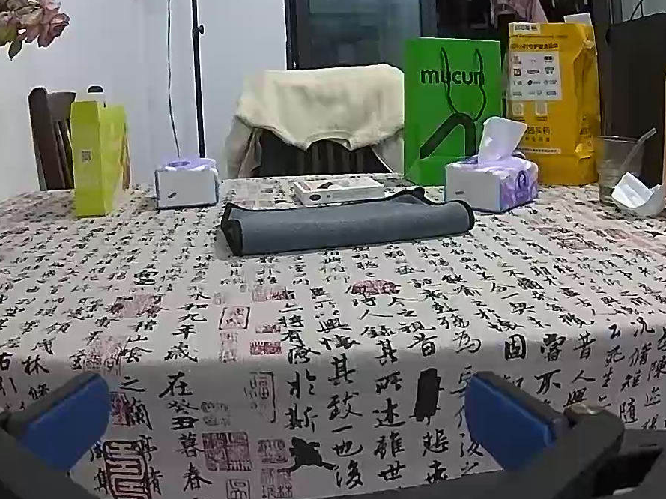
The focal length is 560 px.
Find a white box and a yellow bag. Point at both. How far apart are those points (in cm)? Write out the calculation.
White box: pixel (185, 183), depth ≈ 88.7 cm
Yellow bag: pixel (551, 58), depth ≈ 93.1 cm
Offset across the image ≈ 70.7 cm
Depth offset = 93.1 - 88.7 = 4.4 cm
Straight-line distance = sqrt(offset across the image^2 + depth offset^2) = sqrt(70.7^2 + 4.4^2) = 70.8 cm
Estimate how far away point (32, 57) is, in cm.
119.9
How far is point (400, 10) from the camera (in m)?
2.443
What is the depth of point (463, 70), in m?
0.962
